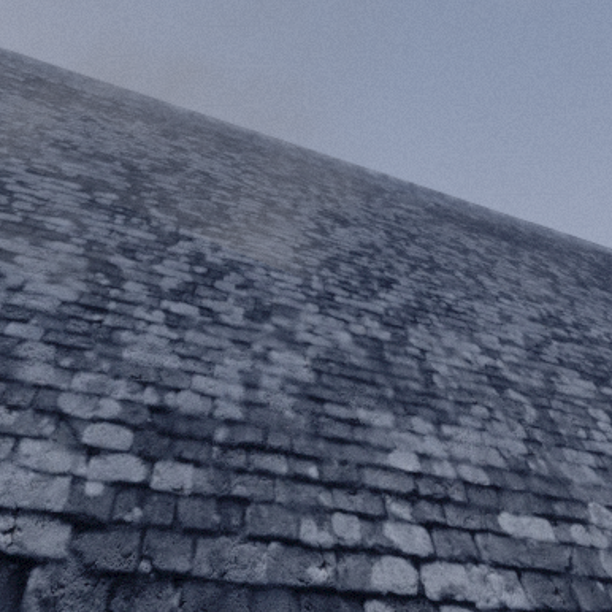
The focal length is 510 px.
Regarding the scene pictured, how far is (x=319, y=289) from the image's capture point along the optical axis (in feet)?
19.9

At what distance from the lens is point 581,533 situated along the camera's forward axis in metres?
4.39

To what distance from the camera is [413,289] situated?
6.88 metres

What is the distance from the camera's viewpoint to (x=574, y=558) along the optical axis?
4.14 metres

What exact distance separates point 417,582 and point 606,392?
439 cm

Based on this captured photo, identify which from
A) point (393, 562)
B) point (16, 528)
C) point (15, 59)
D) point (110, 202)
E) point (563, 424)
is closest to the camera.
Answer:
point (16, 528)

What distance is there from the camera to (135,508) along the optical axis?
3.24 meters

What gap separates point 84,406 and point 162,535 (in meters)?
1.13

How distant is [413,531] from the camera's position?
3.81 m

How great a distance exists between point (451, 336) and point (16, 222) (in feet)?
16.4

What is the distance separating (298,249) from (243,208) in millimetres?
1139

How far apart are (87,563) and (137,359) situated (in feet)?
5.54

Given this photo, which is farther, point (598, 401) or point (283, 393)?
point (598, 401)

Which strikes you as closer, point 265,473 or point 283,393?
point 265,473

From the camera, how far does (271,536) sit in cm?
340

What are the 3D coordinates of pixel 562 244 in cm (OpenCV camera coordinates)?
(563, -133, 1110)

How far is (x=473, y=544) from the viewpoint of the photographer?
391 centimetres

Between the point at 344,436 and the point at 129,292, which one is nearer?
the point at 344,436

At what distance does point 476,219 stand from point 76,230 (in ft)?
26.1

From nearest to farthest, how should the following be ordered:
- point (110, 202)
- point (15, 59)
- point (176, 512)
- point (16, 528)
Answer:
1. point (16, 528)
2. point (176, 512)
3. point (110, 202)
4. point (15, 59)

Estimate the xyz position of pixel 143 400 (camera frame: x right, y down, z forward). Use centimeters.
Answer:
(-125, 73, 392)

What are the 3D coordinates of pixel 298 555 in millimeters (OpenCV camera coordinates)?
(-45, 1664, 3361)

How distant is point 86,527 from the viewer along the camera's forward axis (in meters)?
3.05
